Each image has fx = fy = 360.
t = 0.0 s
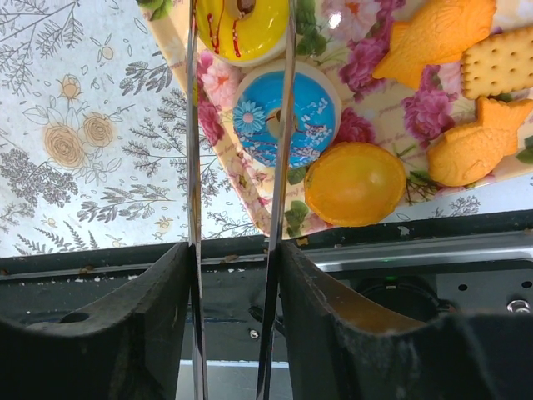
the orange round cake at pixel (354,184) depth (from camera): 23.2 centimeters
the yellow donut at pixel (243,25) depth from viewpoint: 19.3 centimeters
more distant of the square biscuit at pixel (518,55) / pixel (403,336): the square biscuit at pixel (518,55)
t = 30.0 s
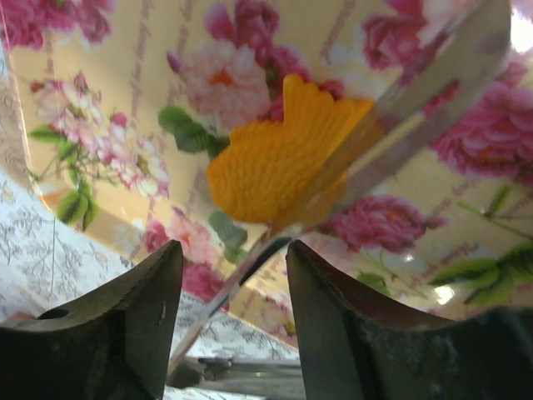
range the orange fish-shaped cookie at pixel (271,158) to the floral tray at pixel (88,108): 8.9 centimeters
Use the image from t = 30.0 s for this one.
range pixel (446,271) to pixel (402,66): 8.3 centimeters
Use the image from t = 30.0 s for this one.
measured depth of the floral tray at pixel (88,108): 15.1 centimeters
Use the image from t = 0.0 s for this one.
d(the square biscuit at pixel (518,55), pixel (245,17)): 14.8 centimeters
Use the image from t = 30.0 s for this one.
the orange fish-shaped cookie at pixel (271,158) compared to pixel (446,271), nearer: the orange fish-shaped cookie at pixel (271,158)
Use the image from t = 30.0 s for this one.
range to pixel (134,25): 12.0 centimeters
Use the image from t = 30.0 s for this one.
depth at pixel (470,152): 11.1 centimeters
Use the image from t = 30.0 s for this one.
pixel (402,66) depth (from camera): 10.1 centimeters
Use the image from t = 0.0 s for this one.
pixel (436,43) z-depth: 20.0 centimeters
